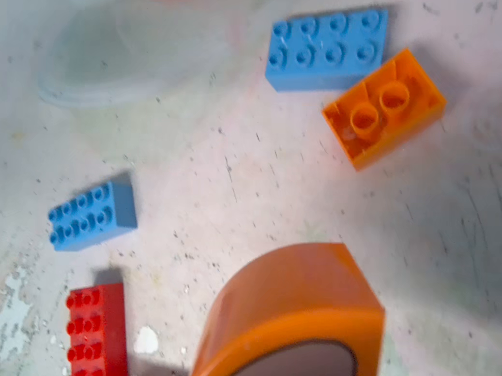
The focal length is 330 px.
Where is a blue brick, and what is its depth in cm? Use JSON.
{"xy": [324, 51], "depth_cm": 17.5}
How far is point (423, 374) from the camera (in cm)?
15.6
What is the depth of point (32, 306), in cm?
27.5
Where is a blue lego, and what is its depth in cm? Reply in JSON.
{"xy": [92, 218], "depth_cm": 23.2}
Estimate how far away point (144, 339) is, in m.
0.224
